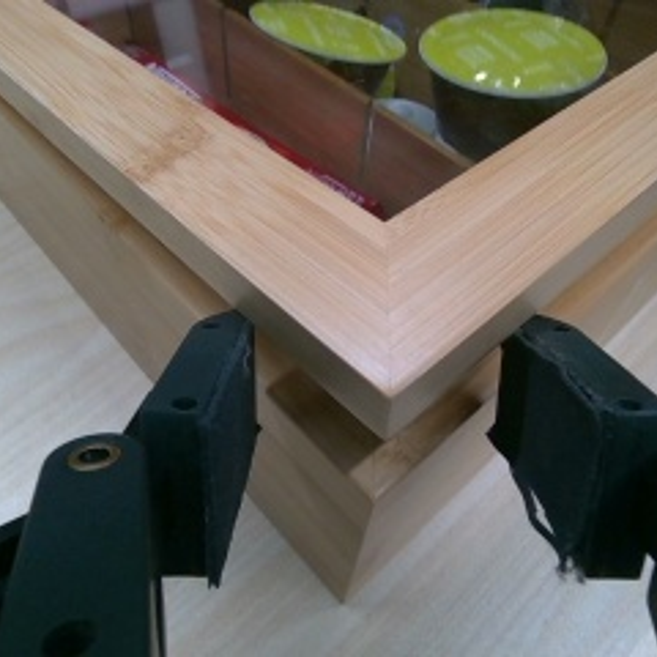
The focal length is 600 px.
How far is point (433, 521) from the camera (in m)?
0.17
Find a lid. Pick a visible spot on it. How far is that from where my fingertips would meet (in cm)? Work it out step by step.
Where the fingertips would meet: at (381, 368), depth: about 11.4 cm
Lid: at (513, 53), depth: about 16.9 cm
Ahead = object depth - fingertip depth = 16.9 - 11.4 = 5.5 cm
Right of the fingertips: about 4.2 cm
Down from the fingertips: about -8.6 cm
Straight-line distance = sqrt(ahead^2 + right^2 + down^2) = sqrt(5.5^2 + 4.2^2 + (-8.6)^2) = 11.0 cm
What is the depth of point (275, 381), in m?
0.09
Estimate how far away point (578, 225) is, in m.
0.09
